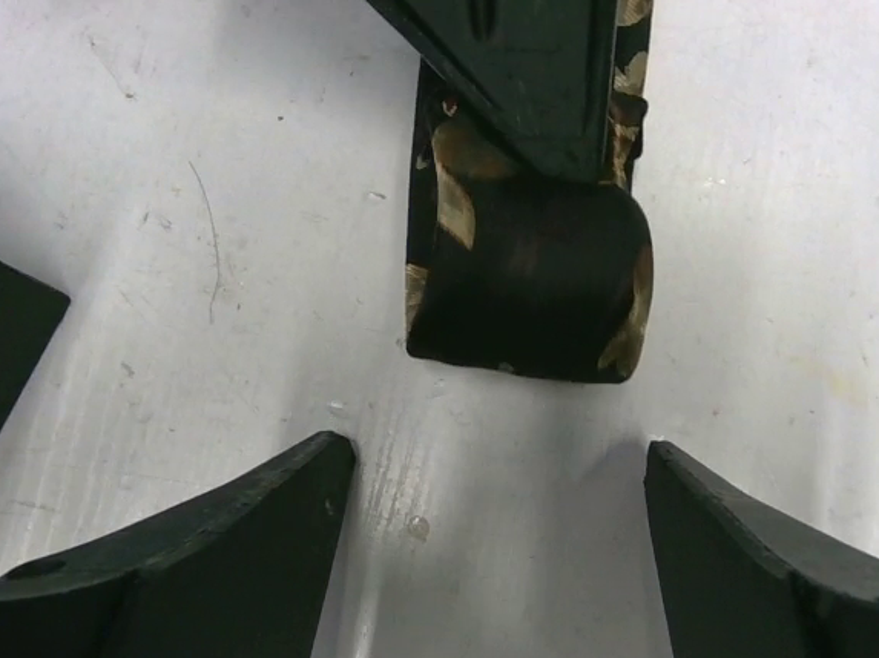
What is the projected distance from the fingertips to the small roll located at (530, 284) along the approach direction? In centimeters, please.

1.8 centimeters

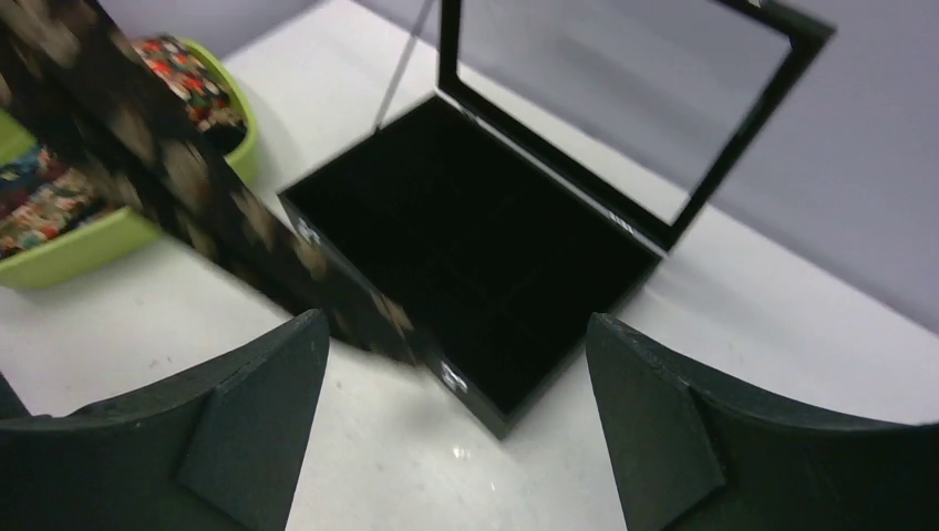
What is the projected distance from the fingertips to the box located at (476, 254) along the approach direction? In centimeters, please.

25.7 centimeters

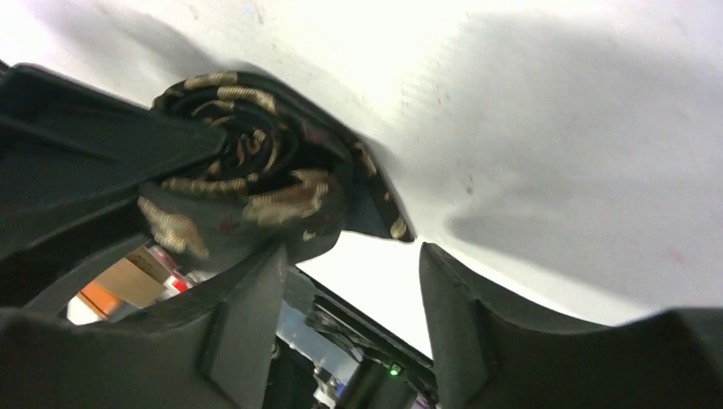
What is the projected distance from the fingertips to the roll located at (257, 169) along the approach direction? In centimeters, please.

1.6 centimeters

